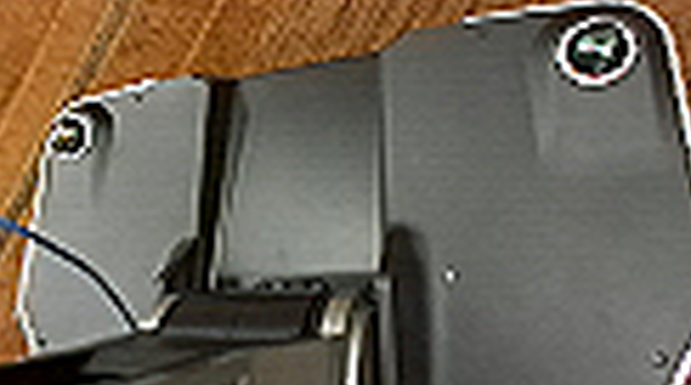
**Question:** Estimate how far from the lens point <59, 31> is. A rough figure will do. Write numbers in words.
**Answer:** Ninety centimetres.

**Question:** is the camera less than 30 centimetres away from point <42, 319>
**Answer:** Nope.

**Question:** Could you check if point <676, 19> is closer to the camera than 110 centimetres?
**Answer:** Yep.

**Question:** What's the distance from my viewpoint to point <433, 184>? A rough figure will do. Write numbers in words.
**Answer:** Forty-three centimetres.

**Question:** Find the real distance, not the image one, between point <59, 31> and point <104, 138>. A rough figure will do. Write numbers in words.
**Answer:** Forty-seven centimetres.

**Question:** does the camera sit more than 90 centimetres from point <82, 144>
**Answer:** Nope.

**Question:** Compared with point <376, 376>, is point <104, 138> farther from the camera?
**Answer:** Yep.

